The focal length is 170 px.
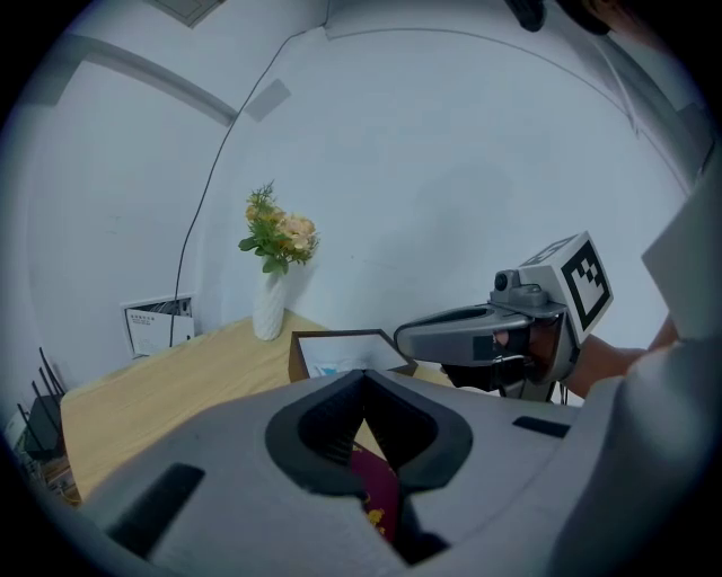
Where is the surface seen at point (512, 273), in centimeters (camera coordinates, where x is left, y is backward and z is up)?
(-14.4, -12.9, 1.4)

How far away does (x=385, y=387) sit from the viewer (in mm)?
84

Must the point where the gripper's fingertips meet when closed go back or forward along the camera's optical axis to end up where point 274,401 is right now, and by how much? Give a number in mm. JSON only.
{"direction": "back", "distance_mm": 48}

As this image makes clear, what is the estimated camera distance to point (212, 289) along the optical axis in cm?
60.9

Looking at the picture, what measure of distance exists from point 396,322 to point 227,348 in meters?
0.407

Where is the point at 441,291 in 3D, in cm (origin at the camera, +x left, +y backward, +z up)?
(-20.2, -39.9, -0.9)

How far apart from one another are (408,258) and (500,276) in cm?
28.1

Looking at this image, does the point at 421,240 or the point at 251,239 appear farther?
the point at 421,240

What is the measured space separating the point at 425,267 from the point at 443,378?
298 millimetres

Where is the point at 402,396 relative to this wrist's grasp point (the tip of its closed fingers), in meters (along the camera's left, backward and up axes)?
(-0.012, 0.038, 0.002)

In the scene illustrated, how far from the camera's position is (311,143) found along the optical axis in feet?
1.456

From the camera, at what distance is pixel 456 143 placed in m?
0.332

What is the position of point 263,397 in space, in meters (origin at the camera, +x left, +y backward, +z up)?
(0.045, -0.064, -0.051)

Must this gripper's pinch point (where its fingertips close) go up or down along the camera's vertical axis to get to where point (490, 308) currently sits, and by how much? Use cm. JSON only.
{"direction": "up", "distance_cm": 3.4}

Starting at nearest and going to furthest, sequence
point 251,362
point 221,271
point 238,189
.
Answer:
point 251,362 < point 238,189 < point 221,271

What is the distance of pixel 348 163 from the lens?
42.3cm

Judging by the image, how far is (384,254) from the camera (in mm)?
430

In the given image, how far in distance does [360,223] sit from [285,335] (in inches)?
13.83

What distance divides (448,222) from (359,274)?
26.3 centimetres

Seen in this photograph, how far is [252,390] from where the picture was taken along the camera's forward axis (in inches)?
9.12

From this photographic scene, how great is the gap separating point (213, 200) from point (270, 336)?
0.625 metres

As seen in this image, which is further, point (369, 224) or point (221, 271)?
point (221, 271)

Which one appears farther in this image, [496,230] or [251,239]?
[496,230]

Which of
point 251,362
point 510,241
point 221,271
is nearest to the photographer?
point 251,362

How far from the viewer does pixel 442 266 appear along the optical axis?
391 mm

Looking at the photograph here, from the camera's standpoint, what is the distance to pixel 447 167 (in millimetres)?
352

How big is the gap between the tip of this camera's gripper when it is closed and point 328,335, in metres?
0.219
